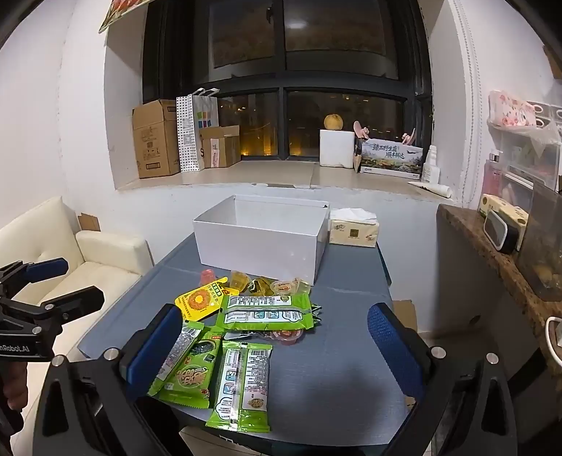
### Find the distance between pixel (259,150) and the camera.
1.250 m.

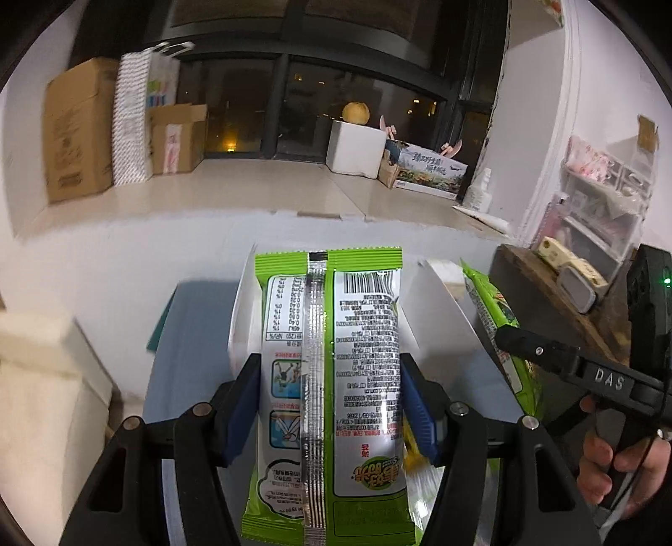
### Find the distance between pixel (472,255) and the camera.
0.656 m.

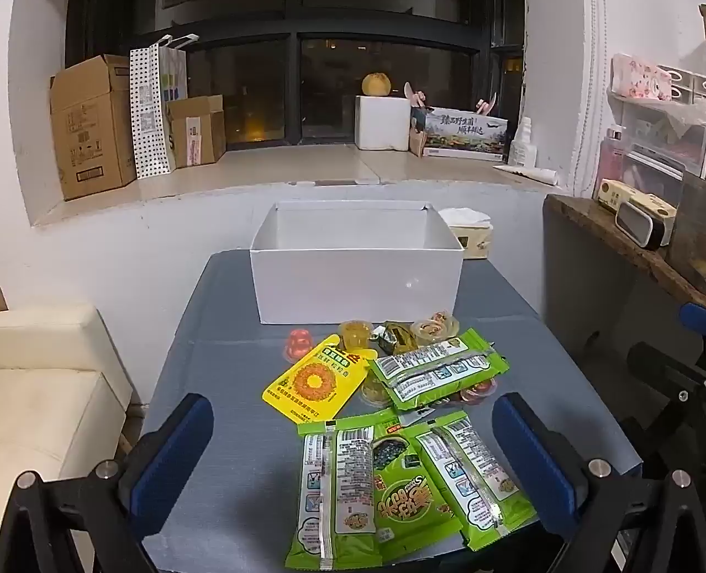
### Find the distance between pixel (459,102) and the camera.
1.156 m.

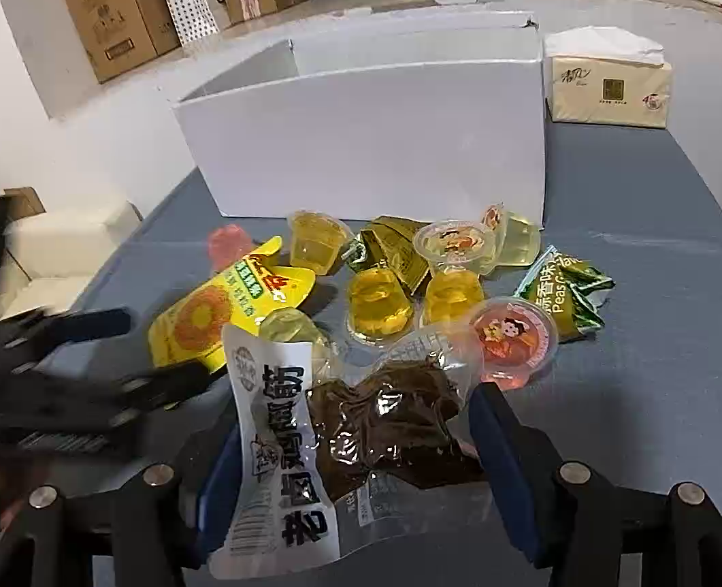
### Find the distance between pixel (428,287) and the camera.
0.225 m.

